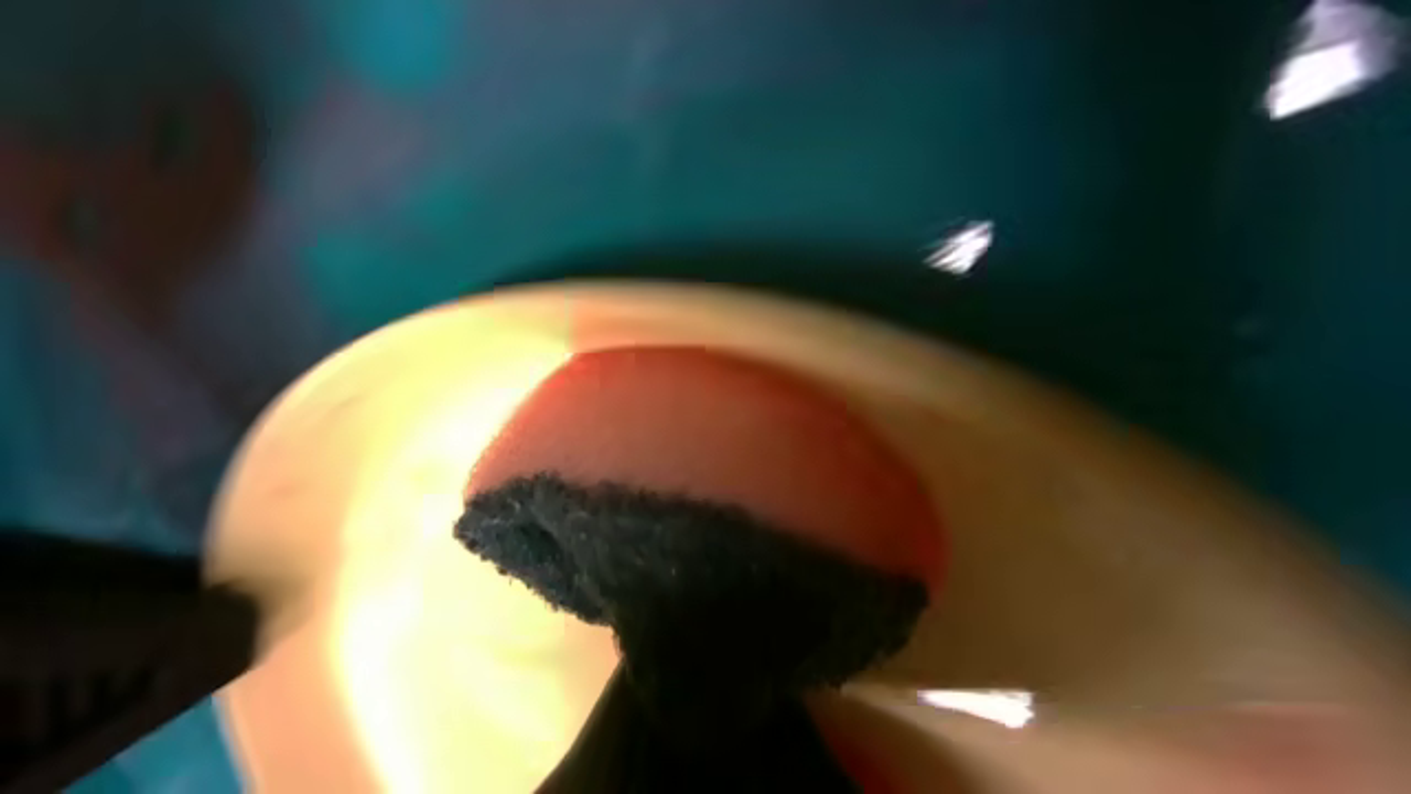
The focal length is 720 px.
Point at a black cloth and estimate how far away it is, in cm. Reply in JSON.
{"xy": [686, 578], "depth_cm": 6.6}
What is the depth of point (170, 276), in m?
0.135
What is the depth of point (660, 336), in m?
0.089
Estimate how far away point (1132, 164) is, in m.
0.068
